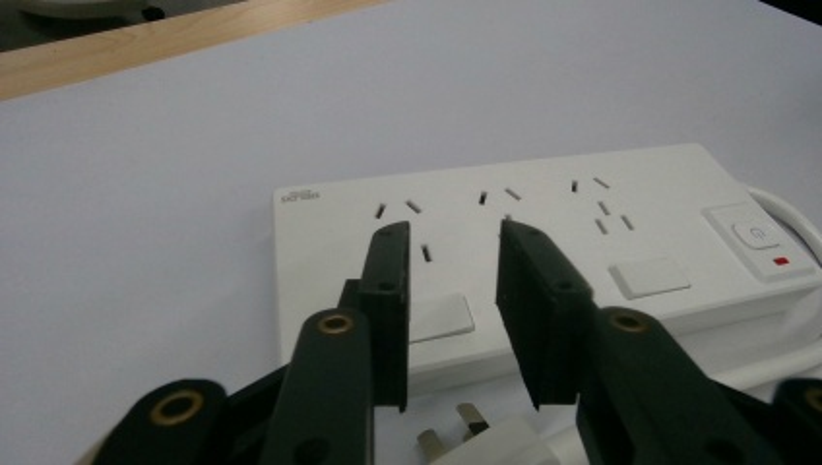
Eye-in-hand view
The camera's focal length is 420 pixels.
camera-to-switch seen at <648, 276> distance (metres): 0.159
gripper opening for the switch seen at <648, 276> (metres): 0.013
